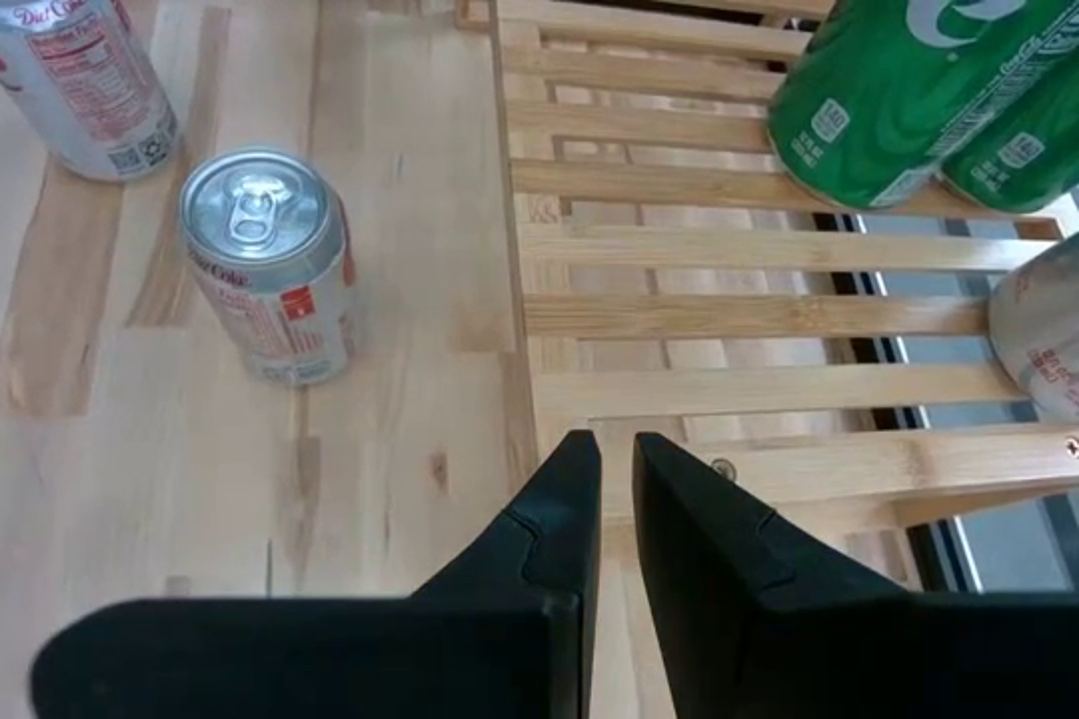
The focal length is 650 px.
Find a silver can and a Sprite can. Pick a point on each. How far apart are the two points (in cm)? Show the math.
Silver can: at (262, 212), depth ≈ 24.9 cm
Sprite can: at (916, 66), depth ≈ 18.8 cm
Difference across the image ≈ 22.1 cm
Depth difference = 24.9 - 18.8 = 6.1 cm
Total distance = √(difference across the image² + depth difference²) = √(22.1² + 6.1²) = 22.9 cm
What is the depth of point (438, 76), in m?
0.45
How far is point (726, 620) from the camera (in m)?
0.06
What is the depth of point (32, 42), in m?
0.28
